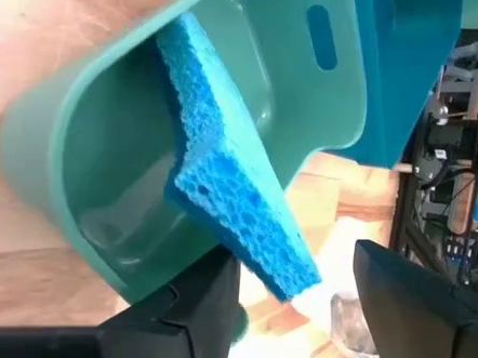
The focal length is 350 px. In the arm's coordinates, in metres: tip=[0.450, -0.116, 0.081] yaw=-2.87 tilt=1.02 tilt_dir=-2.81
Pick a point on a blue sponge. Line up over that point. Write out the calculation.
Blue sponge: at (235, 201)
Going straight down, the gripper lands at: (130, 209)
Offset right in the image: about -0.028 m (measured in the arm's xy plane; from this camera angle, the point appears right of the landing spot)
Offset up in the image: about 0.025 m
Image right, in the arm's axes = (cos(yaw), sin(yaw)) = (cos(-2.87), sin(-2.87)) = (-0.963, -0.268)
Image up, in the arm's axes = (-sin(yaw), cos(yaw)) = (0.268, -0.963)
Move = offset right * image right + offset up * image up = -0.028 * (-0.963, -0.268) + 0.025 * (0.268, -0.963) = (0.034, -0.017) m
Target = tip + move = (0.450, -0.116) + (0.034, -0.017) = (0.484, -0.133) m
Distance to move = sqrt(0.034^2 + (-0.017)^2) = 0.038 m
Lined up before moving (within 0.02 m)? 0.038 >= 0.02, so no
